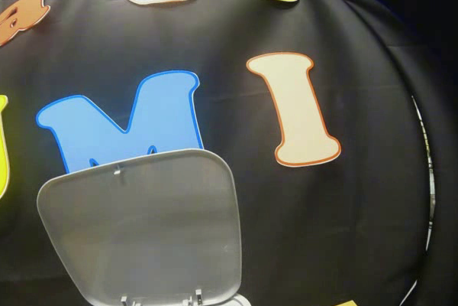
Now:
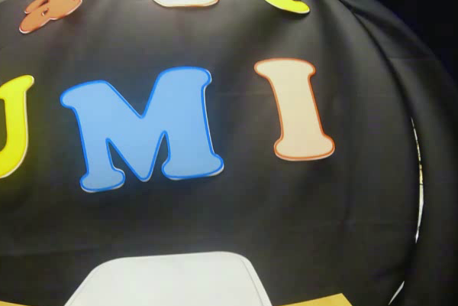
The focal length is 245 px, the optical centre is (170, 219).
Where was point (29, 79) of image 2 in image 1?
[3, 99]
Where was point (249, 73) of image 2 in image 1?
[241, 72]
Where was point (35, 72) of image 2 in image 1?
[8, 90]
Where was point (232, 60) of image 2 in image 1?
[220, 59]
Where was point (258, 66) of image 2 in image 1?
[250, 64]
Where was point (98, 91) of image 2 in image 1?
[75, 107]
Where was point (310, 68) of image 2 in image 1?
[307, 61]
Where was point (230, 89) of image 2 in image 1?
[222, 92]
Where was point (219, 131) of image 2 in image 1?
[213, 141]
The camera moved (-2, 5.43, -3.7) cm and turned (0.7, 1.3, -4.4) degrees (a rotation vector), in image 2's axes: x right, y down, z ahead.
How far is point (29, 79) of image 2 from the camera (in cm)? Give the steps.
In image 1: (3, 99)
Lens distortion: too large to triangulate
Depth ≈ 43.8 cm
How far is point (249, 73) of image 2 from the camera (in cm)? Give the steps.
In image 1: (241, 72)
Lens distortion: too large to triangulate
Depth ≈ 44.2 cm
